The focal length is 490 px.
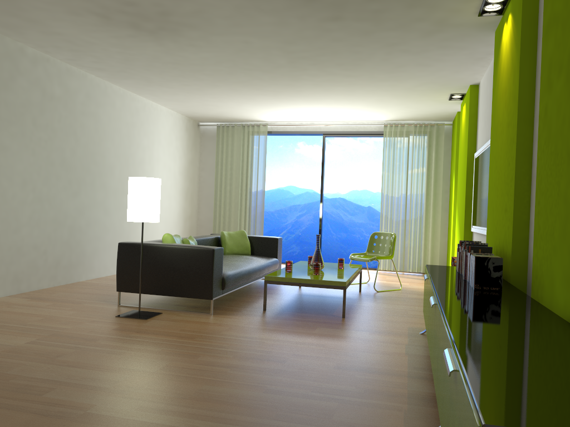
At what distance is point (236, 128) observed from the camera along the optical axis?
30.5 ft

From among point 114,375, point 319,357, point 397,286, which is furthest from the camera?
point 397,286

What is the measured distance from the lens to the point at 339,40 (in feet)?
15.4

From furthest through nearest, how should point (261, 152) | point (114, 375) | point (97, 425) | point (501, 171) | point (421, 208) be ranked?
point (261, 152) → point (421, 208) → point (501, 171) → point (114, 375) → point (97, 425)

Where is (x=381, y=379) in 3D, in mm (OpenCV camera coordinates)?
(585, 1006, 2988)

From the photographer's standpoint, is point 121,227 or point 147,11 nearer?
point 147,11

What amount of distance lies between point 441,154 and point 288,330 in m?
5.39

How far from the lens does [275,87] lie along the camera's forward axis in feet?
21.5

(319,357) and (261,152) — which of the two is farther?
(261,152)

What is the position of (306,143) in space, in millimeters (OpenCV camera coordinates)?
(662, -2174, 15238)

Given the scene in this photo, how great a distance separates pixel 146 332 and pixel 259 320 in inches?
40.5

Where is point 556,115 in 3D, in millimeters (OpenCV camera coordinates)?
(1303, -472, 2371)

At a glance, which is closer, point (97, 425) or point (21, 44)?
point (97, 425)

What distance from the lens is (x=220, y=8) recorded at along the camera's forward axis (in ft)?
13.2

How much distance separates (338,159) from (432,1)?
11.4 metres

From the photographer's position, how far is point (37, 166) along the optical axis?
5436mm

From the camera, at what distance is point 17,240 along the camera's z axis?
17.1ft

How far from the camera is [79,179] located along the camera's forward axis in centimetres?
614

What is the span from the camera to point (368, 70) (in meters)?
5.62

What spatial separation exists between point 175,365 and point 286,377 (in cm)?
72

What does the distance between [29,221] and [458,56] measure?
485cm

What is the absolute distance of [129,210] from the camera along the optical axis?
14.3 ft

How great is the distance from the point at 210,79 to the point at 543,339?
5.36 metres
